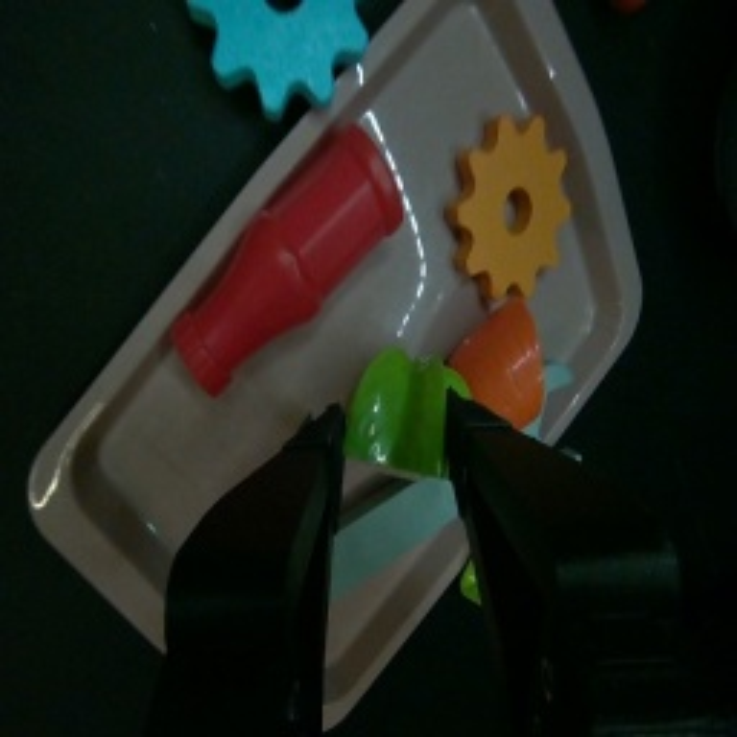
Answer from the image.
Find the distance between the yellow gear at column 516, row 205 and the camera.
18.3 centimeters
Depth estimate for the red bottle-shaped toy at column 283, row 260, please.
13.4 centimeters
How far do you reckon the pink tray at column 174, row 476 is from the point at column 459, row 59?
15.5 centimeters
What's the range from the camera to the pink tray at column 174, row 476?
16.2 centimeters
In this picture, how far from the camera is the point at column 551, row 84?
16.8 centimeters
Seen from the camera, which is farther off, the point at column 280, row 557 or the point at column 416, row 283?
the point at column 416, row 283
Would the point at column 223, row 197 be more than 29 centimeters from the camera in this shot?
no
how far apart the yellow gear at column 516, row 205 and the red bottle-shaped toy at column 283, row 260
10.1 centimeters
